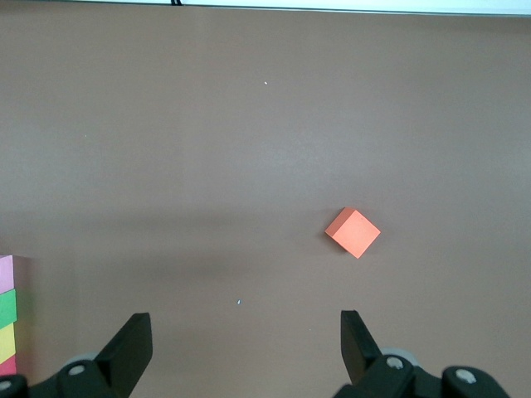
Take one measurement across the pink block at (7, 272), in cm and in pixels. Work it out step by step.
Real span ≈ 6.2 cm
Edge pixels: (7, 256), (7, 291)
Span in pixels = 291 - 256 = 35 px
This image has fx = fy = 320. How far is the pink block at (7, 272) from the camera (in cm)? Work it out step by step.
Distance = focal length × real span / span in pixels = 320 × 6.2 / 35 = 56.7 cm
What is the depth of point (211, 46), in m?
0.576
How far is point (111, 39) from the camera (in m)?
0.569
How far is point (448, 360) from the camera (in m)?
0.627
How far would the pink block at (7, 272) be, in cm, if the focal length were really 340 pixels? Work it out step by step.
Distance = focal length × real span / span in pixels = 340 × 6.2 / 35 = 60.2 cm
